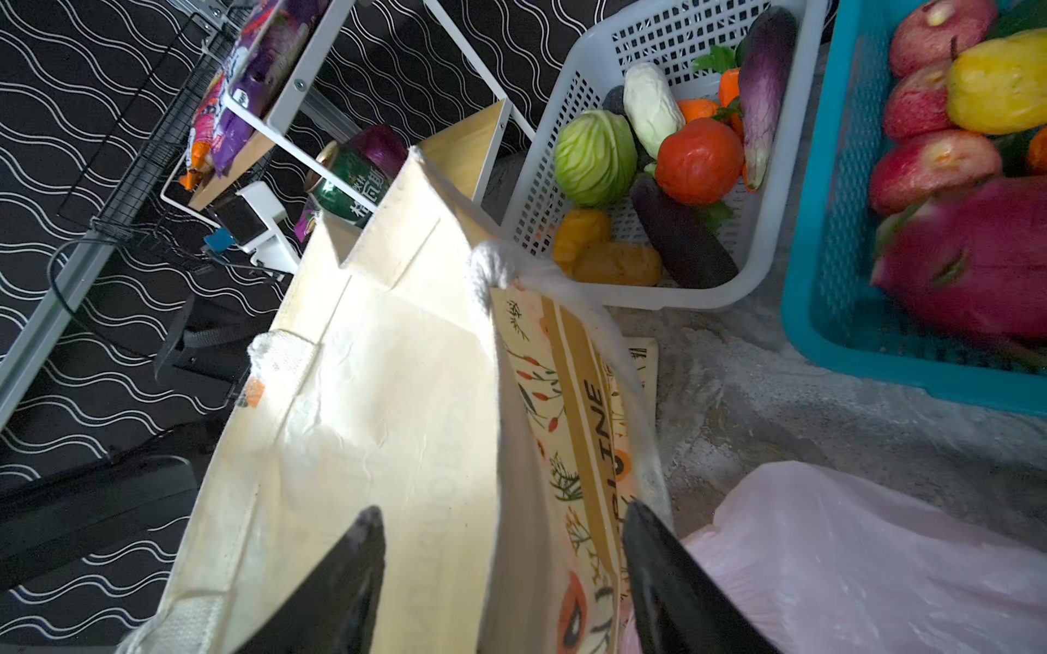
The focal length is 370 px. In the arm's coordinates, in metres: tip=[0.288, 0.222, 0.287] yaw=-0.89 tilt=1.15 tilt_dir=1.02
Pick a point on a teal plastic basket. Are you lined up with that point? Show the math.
Teal plastic basket: at (848, 330)
Going straight down, the gripper lands at: (500, 526)
Gap right in the picture ≈ 0.130 m
Gap up in the picture ≈ 0.127 m
Picture right, in the arm's axes = (cos(yaw), sin(yaw)) = (cos(-0.89), sin(-0.89)) = (0.629, -0.777)
Picture up, in the arm's axes = (-sin(yaw), cos(yaw)) = (0.777, 0.629)
Move = gap right × picture right + gap up × picture up = 0.130 × (0.629, -0.777) + 0.127 × (0.777, 0.629) = (0.180, -0.021) m
New position = tip + move = (0.288, 0.222) + (0.180, -0.021) = (0.468, 0.201) m
Length of the move = √(0.180² + (-0.021)²) = 0.181 m
Lined up (within 0.02 m)? 0.181 ≥ 0.02, so no
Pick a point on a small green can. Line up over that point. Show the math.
Small green can: at (350, 167)
Going straight down, the gripper lands at: (500, 526)
Gap right in the picture ≈ -0.171 m
Gap up in the picture ≈ 0.281 m
Picture right, in the arm's axes = (cos(yaw), sin(yaw)) = (cos(-0.89), sin(-0.89)) = (0.629, -0.777)
Picture up, in the arm's axes = (-sin(yaw), cos(yaw)) = (0.777, 0.629)
Move = gap right × picture right + gap up × picture up = -0.171 × (0.629, -0.777) + 0.281 × (0.777, 0.629) = (0.111, 0.310) m
New position = tip + move = (0.288, 0.222) + (0.111, 0.310) = (0.399, 0.532) m
Length of the move = √(0.111² + 0.310²) = 0.329 m
Already lined up (within 0.02 m)? 0.329 ≥ 0.02, so no
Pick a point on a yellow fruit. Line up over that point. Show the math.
Yellow fruit: at (583, 230)
Going straight down, the gripper lands at: (500, 526)
Gap right in the picture ≈ -0.039 m, ignoring height (the point only appears right of the landing spot because of the viewpoint)
Gap up in the picture ≈ 0.288 m
Picture right, in the arm's axes = (cos(yaw), sin(yaw)) = (cos(-0.89), sin(-0.89)) = (0.629, -0.777)
Picture up, in the arm's axes = (-sin(yaw), cos(yaw)) = (0.777, 0.629)
Move = gap right × picture right + gap up × picture up = -0.039 × (0.629, -0.777) + 0.288 × (0.777, 0.629) = (0.199, 0.211) m
New position = tip + move = (0.288, 0.222) + (0.199, 0.211) = (0.487, 0.433) m
Length of the move = √(0.199² + 0.211²) = 0.290 m
Already lined up (within 0.02 m)? 0.290 ≥ 0.02, so no
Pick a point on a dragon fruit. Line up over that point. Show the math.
Dragon fruit: at (932, 250)
Going straight down, the gripper lands at: (500, 526)
Gap right in the picture ≈ 0.167 m
Gap up in the picture ≈ 0.131 m
Picture right, in the arm's axes = (cos(yaw), sin(yaw)) = (cos(-0.89), sin(-0.89)) = (0.629, -0.777)
Picture up, in the arm's axes = (-sin(yaw), cos(yaw)) = (0.777, 0.629)
Move = gap right × picture right + gap up × picture up = 0.167 × (0.629, -0.777) + 0.131 × (0.777, 0.629) = (0.207, -0.047) m
New position = tip + move = (0.288, 0.222) + (0.207, -0.047) = (0.495, 0.175) m
Length of the move = √(0.207² + (-0.047)²) = 0.212 m
Already lined up (within 0.02 m)? 0.212 ≥ 0.02, so no
